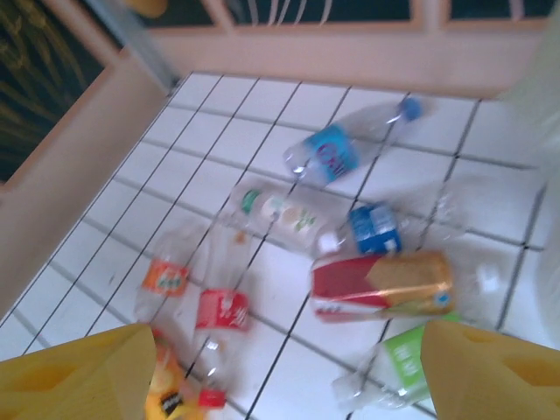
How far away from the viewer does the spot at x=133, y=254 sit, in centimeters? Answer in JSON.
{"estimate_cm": 58.0}
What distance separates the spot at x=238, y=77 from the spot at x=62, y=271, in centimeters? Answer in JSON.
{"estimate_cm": 50.6}
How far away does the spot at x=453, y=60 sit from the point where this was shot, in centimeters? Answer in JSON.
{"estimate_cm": 45.8}
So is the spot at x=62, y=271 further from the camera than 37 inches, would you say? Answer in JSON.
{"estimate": false}
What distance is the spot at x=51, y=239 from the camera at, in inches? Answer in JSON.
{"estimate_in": 27.1}
